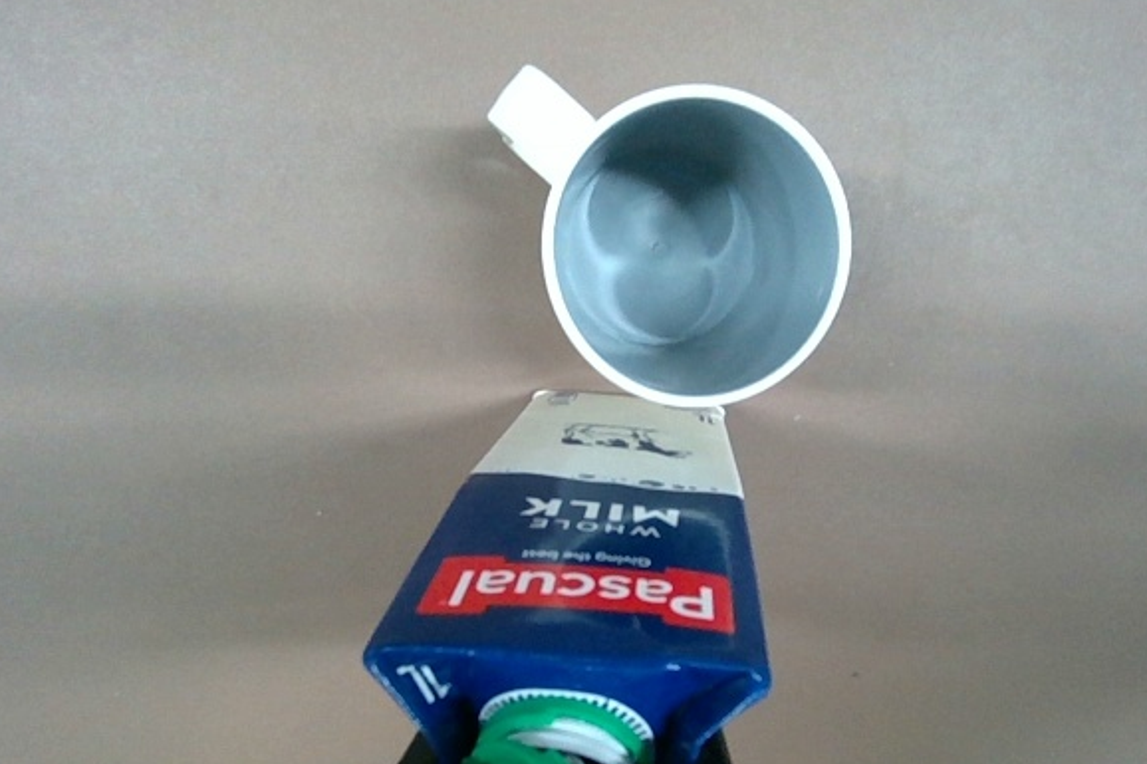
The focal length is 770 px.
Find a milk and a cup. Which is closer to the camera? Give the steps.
Milk: at (580, 588), depth ~ 14.2 cm
Cup: at (695, 245), depth ~ 28.7 cm
Compare the depths: 14.2 < 28.7
Closer: milk
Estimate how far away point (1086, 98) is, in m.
0.281
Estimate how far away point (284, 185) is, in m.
0.277
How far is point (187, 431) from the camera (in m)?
0.302
